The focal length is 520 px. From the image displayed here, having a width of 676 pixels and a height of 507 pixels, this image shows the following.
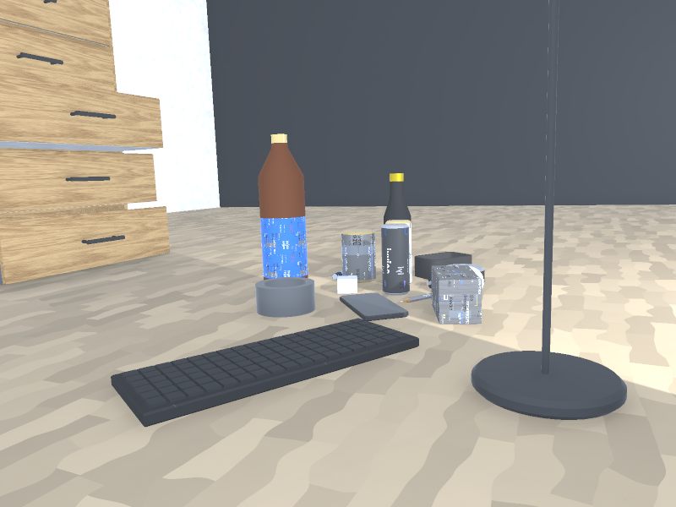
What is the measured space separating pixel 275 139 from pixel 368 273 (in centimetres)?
34.8

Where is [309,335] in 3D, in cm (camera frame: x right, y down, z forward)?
(-3.8, 11.1, 71.2)

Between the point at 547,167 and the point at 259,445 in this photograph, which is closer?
the point at 259,445

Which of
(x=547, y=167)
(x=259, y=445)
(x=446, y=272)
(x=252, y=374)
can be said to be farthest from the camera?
(x=446, y=272)

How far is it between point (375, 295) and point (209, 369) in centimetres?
43.9

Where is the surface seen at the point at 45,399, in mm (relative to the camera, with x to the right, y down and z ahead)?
(-318, 158, 570)

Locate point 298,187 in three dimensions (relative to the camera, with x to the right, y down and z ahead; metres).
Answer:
(-0.074, -0.125, 0.987)

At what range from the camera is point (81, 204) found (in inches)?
54.21

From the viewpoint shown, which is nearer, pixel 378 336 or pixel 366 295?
pixel 378 336

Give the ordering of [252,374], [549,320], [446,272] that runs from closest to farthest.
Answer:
1. [549,320]
2. [252,374]
3. [446,272]

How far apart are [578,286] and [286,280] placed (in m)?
0.566

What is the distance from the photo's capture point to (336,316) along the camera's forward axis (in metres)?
0.866

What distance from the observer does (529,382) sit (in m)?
0.525

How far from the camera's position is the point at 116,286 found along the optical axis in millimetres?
1189

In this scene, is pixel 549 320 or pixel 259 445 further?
pixel 549 320

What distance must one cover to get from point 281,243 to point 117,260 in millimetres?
680

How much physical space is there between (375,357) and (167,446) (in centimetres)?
28.0

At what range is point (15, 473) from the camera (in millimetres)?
423

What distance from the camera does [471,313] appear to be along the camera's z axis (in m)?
0.794

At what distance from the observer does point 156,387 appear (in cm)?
54.9

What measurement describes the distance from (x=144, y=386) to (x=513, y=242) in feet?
4.561

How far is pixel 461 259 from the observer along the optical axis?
45.35 inches

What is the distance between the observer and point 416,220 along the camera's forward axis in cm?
257.7
